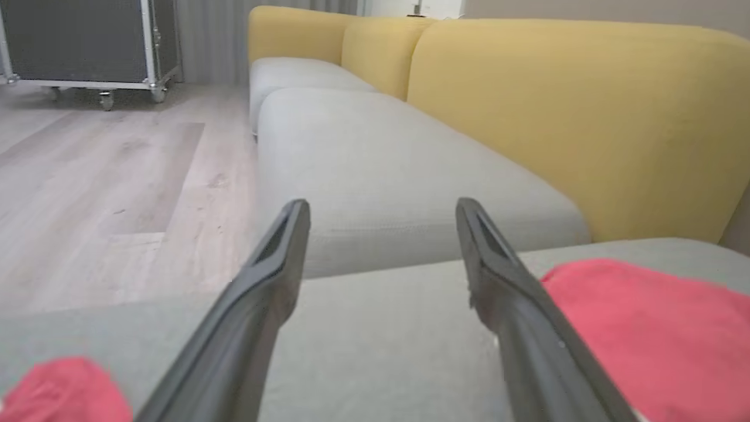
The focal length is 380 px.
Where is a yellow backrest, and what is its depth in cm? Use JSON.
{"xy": [625, 107], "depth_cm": 68.6}
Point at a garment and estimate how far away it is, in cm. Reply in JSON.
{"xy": [725, 366], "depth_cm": 20.8}
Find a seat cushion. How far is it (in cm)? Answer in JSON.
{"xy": [358, 155], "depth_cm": 75.0}
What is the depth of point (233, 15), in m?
3.111
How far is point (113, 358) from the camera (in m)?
0.259
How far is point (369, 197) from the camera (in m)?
0.600
